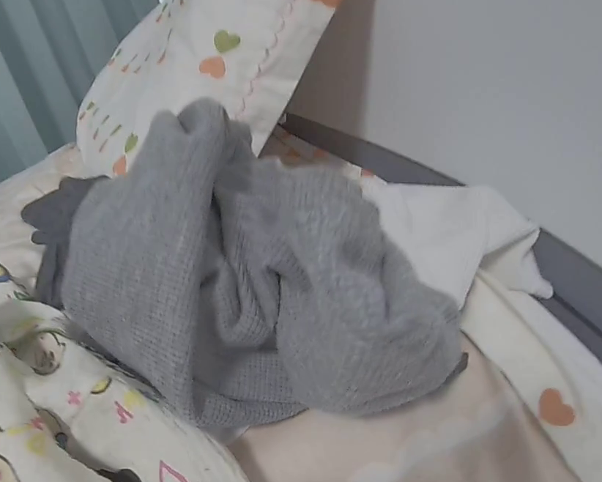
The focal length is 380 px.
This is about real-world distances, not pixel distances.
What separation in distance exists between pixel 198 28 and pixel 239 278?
26.1 centimetres

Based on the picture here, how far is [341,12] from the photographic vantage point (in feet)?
1.275

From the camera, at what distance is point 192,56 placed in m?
0.324

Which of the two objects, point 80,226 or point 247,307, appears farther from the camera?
point 80,226

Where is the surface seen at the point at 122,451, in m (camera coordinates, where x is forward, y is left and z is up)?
(0.147, 0.082, -0.099)

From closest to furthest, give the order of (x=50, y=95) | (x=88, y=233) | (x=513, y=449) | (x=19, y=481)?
(x=19, y=481)
(x=513, y=449)
(x=88, y=233)
(x=50, y=95)

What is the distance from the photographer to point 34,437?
12.9 centimetres

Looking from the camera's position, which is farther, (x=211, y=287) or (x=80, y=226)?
(x=80, y=226)

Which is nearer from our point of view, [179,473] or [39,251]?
[179,473]

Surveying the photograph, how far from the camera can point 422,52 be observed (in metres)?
0.328

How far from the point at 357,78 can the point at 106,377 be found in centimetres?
38.8

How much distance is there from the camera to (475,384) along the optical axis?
21.3 centimetres

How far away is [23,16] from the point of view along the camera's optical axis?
90.6cm

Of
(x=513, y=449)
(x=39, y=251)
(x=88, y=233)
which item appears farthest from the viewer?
(x=39, y=251)

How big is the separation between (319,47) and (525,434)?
1.410ft

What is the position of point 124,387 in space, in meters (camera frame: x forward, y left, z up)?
(0.162, 0.085, -0.071)

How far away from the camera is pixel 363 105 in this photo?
0.430 metres

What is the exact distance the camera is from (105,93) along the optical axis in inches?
24.33

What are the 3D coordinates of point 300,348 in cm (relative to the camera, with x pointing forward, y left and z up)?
(17.4, -0.1, -4.9)

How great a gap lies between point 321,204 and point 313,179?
0.016 meters

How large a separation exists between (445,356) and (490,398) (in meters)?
0.066

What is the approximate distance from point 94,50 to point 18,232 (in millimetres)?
932

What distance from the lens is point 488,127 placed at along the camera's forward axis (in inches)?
11.76
